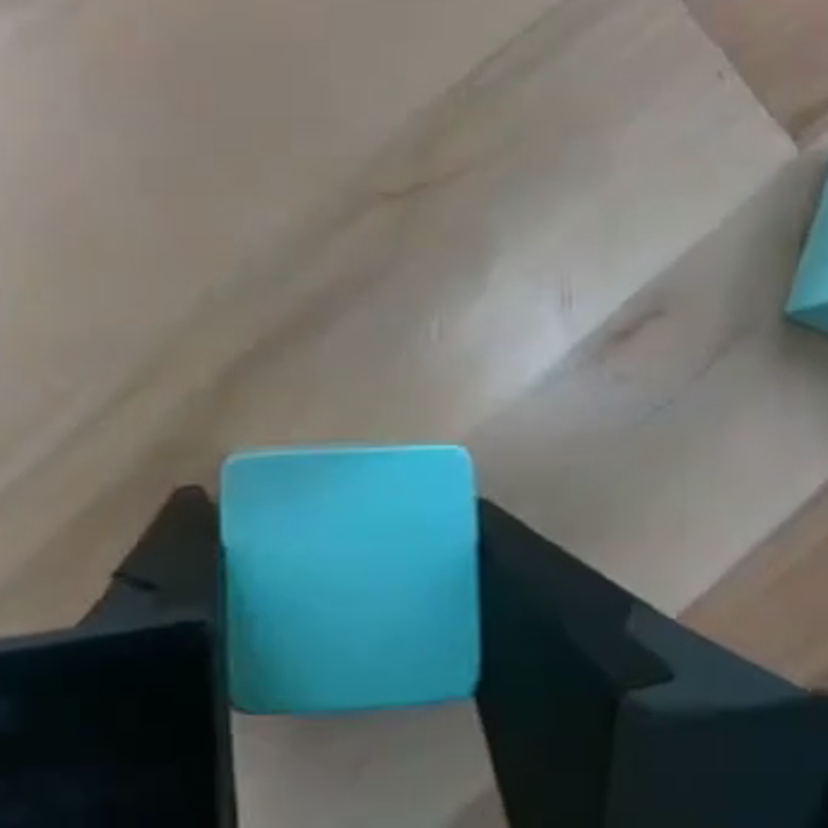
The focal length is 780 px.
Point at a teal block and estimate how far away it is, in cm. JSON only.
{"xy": [347, 518], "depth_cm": 9.2}
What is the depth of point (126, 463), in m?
0.117
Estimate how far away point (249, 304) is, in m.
0.120
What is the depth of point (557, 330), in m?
0.124
